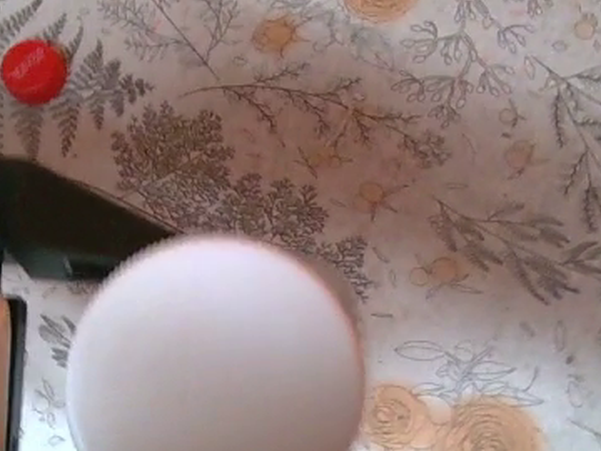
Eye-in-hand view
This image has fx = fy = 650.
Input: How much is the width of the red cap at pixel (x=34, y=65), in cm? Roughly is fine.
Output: about 3 cm
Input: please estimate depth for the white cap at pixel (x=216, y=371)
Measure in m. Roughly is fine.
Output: about 0.08 m
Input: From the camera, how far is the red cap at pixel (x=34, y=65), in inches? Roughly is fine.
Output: about 12 in
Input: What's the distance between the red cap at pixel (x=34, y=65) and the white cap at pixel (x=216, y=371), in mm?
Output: about 280 mm
